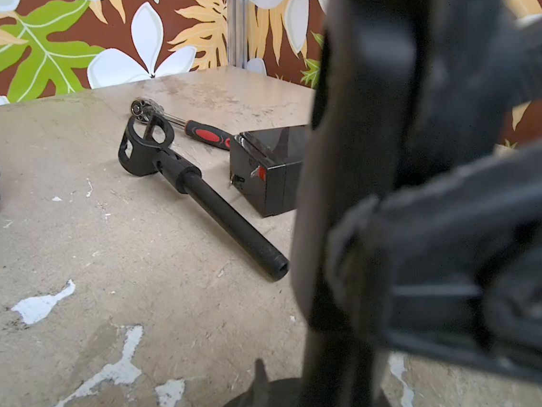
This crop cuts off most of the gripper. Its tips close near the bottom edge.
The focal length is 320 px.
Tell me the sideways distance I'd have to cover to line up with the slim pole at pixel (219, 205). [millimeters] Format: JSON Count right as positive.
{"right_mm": -75}
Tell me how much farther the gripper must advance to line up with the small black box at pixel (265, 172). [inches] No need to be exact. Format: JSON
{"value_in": 7}
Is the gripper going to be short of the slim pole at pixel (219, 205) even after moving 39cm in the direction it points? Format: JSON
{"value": false}
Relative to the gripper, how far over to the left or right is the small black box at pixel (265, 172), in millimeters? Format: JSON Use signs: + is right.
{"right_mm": -41}
